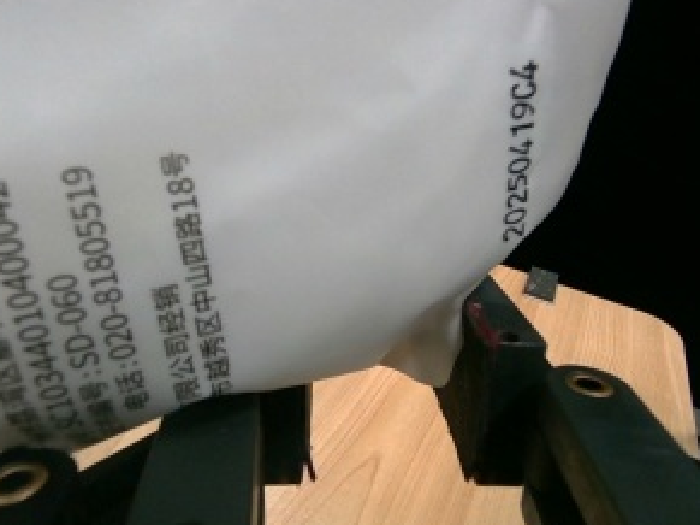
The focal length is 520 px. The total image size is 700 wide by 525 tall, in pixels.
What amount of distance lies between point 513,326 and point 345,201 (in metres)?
0.036

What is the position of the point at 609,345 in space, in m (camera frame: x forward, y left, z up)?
(0.333, -0.161, -0.052)

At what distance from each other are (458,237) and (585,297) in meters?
0.353

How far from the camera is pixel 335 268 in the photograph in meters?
0.061

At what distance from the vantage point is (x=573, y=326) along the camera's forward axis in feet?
1.131

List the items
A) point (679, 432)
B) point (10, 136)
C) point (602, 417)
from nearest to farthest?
point (10, 136)
point (602, 417)
point (679, 432)

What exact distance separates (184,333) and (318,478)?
0.553ft

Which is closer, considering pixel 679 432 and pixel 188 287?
pixel 188 287

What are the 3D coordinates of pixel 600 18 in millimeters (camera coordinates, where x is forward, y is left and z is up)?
(62, -29, 28)

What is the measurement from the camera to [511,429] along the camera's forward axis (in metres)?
0.078

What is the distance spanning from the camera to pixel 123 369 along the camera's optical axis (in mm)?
59

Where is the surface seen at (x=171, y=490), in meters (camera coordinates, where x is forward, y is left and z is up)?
(0.053, 0.019, -0.024)

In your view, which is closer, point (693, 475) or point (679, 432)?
point (693, 475)

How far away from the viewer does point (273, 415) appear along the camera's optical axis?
0.076m

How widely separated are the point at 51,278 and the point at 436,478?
0.201 m

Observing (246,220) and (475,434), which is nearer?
(246,220)

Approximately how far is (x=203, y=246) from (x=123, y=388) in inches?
0.82

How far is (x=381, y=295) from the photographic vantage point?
0.216ft

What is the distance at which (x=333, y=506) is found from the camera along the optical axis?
7.80 inches

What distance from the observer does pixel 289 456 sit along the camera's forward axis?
8.0 centimetres

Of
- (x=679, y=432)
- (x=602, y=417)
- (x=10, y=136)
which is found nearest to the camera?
(x=10, y=136)

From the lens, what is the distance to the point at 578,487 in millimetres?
62

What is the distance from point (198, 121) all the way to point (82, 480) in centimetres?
4.5
